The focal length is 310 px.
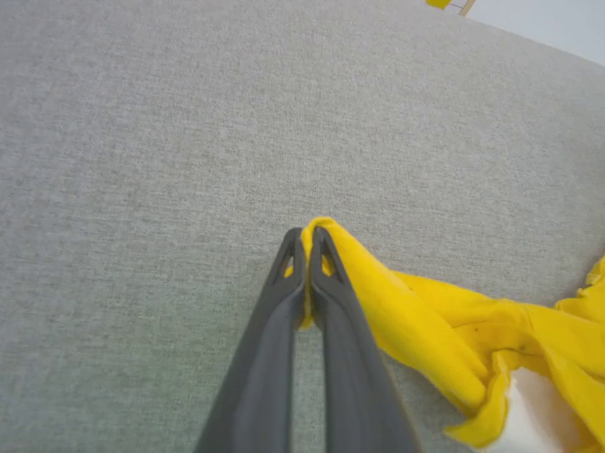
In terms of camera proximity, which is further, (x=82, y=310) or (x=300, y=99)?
(x=300, y=99)

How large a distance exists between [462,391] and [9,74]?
0.868 ft

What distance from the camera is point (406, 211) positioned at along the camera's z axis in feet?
0.55

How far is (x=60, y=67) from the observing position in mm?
157

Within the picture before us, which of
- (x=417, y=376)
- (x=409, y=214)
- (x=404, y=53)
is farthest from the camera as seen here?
(x=404, y=53)

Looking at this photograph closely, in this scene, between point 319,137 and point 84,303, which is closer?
point 84,303

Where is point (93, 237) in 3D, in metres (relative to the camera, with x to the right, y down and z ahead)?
(-0.089, 0.005, 0.128)

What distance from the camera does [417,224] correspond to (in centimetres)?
16.6

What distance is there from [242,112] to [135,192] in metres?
0.07

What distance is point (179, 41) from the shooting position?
184 millimetres

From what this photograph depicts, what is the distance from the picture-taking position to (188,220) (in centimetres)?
14.0

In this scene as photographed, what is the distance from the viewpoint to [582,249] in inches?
7.49

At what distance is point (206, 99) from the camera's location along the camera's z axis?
0.17m

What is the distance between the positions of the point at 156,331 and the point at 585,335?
202 millimetres

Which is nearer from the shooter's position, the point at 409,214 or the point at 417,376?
the point at 417,376

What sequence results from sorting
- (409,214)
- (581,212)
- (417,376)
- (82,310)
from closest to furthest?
(82,310)
(417,376)
(409,214)
(581,212)

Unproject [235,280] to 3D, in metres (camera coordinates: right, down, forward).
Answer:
(-0.029, 0.024, 0.135)

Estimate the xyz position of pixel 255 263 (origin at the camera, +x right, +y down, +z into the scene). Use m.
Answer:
(-0.021, 0.017, 0.139)

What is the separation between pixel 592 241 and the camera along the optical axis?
0.642ft

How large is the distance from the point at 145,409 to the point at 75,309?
0.05 m

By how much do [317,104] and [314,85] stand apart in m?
0.02

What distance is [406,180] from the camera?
17.7cm

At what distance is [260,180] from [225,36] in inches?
4.45
